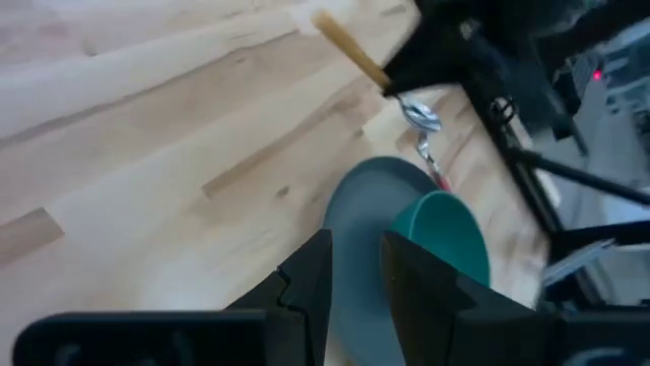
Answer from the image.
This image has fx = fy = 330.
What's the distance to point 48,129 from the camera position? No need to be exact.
23 cm
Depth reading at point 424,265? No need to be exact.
8 cm
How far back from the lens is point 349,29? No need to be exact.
47 cm
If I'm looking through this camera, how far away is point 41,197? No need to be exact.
22 cm
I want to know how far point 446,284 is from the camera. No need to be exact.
7 cm
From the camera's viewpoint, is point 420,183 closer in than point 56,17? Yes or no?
no
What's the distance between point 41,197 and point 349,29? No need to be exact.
41 cm
